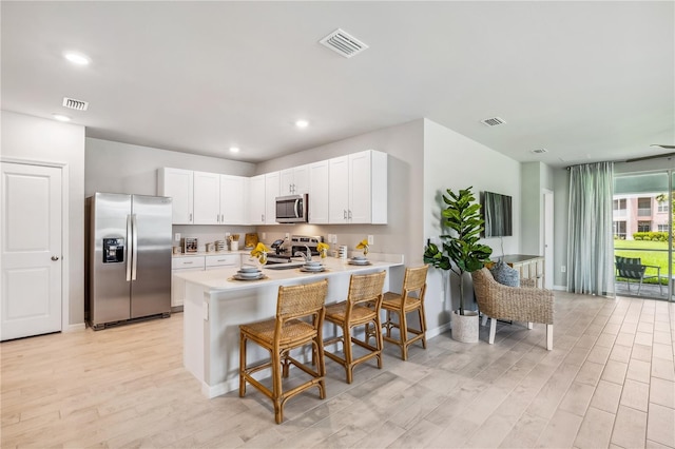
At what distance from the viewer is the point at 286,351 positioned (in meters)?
2.63

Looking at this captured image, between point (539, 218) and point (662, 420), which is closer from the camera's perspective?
point (662, 420)

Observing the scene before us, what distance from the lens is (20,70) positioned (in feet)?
8.91

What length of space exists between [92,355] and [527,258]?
239 inches

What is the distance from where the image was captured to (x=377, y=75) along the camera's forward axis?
2.81 meters

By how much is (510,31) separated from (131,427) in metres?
3.68

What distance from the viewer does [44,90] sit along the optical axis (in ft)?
10.2

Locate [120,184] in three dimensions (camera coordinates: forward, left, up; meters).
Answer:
(5.08, 3.38, 0.62)

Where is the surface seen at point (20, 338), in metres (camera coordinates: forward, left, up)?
(3.85, 3.74, -1.35)

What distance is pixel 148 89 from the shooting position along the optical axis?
309 centimetres

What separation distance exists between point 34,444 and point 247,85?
3.02 metres

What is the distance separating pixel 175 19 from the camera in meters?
2.06

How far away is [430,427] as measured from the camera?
2.20 m

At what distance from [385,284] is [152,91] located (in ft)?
10.8

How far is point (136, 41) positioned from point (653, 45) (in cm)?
368

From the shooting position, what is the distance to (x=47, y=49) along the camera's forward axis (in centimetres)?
238

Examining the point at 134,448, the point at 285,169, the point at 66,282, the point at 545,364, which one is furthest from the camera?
the point at 285,169

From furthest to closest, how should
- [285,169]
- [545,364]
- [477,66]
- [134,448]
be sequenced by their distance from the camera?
1. [285,169]
2. [545,364]
3. [477,66]
4. [134,448]

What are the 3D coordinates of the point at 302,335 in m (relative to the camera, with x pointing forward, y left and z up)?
(2.45, 0.27, -0.84)

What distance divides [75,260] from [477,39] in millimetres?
5074

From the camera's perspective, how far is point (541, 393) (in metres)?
2.65

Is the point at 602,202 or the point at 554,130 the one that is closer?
the point at 554,130

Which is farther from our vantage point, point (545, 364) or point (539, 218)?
point (539, 218)
